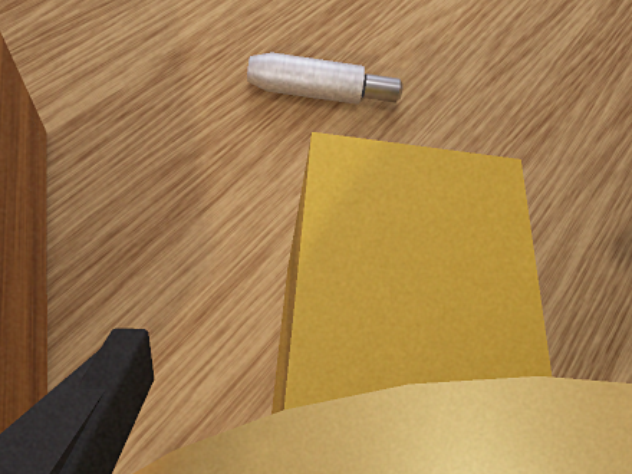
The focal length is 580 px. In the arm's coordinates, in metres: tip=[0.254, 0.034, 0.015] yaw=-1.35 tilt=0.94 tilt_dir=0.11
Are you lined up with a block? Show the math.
Block: at (407, 273)
Where the gripper would land if it went straight down: (405, 358)
Gap right in the image ≈ 0.001 m
Gap up in the image ≈ 0.015 m
Image right, in the arm's axes = (cos(yaw), sin(yaw)) = (cos(-1.35), sin(-1.35)) = (0.219, -0.976)
Image up, in the arm's axes = (-sin(yaw), cos(yaw)) = (0.976, 0.219)
Move = gap right × image right + gap up × image up = 0.001 × (0.219, -0.976) + 0.015 × (0.976, 0.219) = (0.015, 0.002) m
Goal = tip + move = (0.254, 0.034) + (0.015, 0.002) = (0.269, 0.036) m
Length of the move = √(0.015² + 0.002²) = 0.015 m
Lined up (within 0.02 m)? 0.015 < 0.02, so yes
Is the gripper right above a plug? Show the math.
Plug: at (321, 79)
Where the gripper would land if it went straight down: (405, 358)
Gap right in the image ≈ -0.009 m
Gap up in the image ≈ 0.106 m
Image right, in the arm's axes = (cos(yaw), sin(yaw)) = (cos(-1.35), sin(-1.35)) = (0.219, -0.976)
Image up, in the arm's axes = (-sin(yaw), cos(yaw)) = (0.976, 0.219)
Move = gap right × image right + gap up × image up = -0.009 × (0.219, -0.976) + 0.106 × (0.976, 0.219) = (0.101, 0.032) m
Goal = tip + move = (0.254, 0.034) + (0.101, 0.032) = (0.355, 0.066) m
Length of the move = √(0.101² + 0.032²) = 0.106 m
Lined up (within 0.02 m)? 0.106 ≥ 0.02, so no
